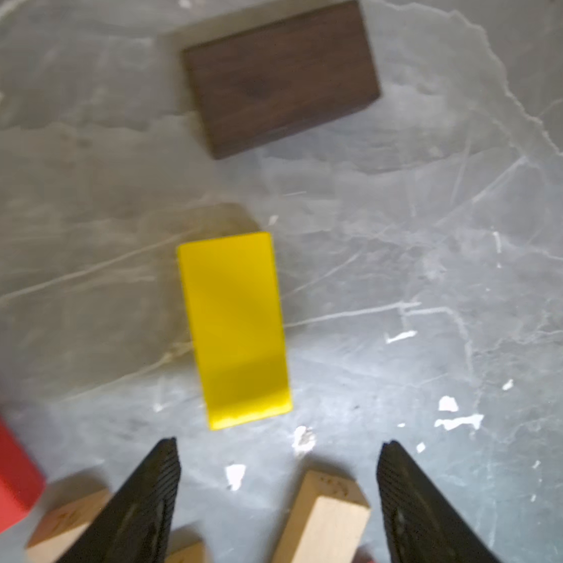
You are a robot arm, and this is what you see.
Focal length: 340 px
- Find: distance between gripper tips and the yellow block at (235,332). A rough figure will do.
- About 4 centimetres.
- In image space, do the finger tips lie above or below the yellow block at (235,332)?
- Below.
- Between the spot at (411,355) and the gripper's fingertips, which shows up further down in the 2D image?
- The gripper's fingertips.
